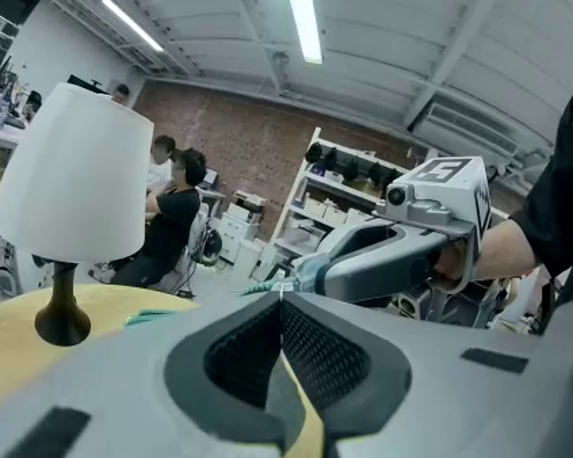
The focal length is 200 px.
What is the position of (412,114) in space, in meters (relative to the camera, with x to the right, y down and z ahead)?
(1.742, -1.489, 2.252)

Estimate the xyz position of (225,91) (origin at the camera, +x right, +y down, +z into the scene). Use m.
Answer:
(-1.175, -2.607, 3.257)

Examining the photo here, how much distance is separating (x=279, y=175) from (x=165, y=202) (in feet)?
7.008

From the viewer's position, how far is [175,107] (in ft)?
11.441

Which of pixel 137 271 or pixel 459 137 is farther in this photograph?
pixel 459 137

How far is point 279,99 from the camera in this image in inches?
116.71

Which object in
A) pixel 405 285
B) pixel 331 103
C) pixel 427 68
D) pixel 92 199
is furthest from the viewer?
pixel 331 103

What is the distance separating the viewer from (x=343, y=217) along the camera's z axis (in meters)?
2.332

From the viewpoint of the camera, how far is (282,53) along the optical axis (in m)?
1.787

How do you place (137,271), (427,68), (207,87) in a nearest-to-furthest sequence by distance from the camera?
(137,271)
(427,68)
(207,87)

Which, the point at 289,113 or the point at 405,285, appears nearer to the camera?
the point at 405,285

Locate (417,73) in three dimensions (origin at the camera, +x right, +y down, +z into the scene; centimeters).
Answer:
(155.7, -171.7, 170.7)

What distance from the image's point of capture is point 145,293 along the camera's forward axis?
0.443 m

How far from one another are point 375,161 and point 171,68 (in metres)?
4.598

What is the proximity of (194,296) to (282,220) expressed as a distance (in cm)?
129.0

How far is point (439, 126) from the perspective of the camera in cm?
202.9

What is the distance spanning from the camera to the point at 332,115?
2847mm

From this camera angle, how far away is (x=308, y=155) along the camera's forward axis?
7.557ft

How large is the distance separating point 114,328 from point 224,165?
3324 millimetres

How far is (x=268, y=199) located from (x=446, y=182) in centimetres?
305.8

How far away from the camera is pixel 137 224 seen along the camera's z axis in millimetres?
233

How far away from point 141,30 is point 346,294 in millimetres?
3914
